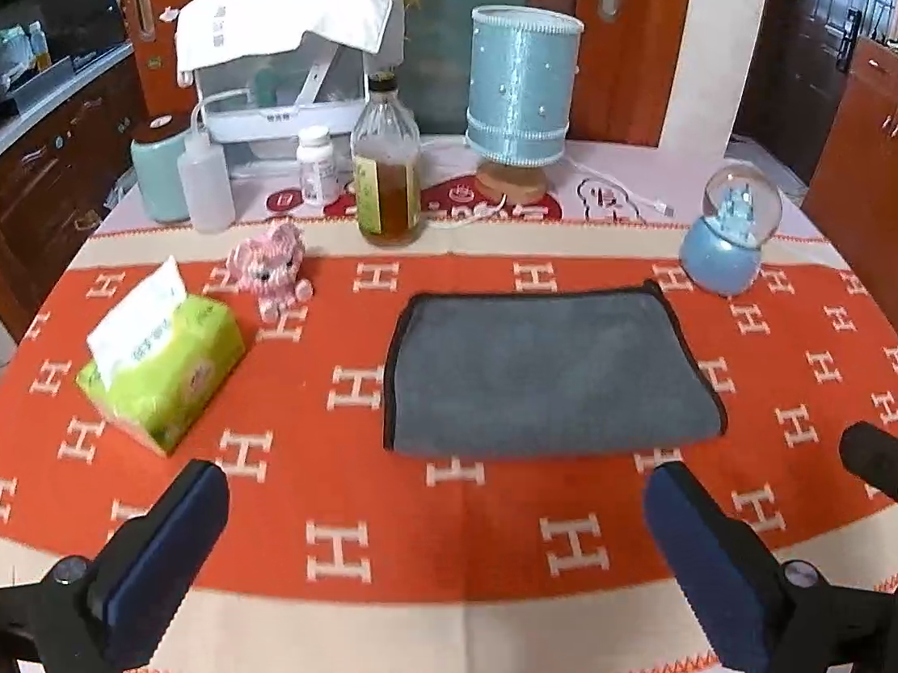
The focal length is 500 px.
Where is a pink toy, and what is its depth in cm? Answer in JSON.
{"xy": [273, 267], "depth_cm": 46.2}
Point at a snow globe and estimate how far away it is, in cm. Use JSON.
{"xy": [730, 242], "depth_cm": 48.2}
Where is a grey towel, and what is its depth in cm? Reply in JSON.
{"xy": [548, 376], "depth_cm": 43.0}
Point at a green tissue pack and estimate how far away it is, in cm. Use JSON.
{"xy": [164, 368], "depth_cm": 36.1}
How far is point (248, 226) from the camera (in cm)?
60.8
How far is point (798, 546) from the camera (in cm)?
30.8
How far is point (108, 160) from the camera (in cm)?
158.1
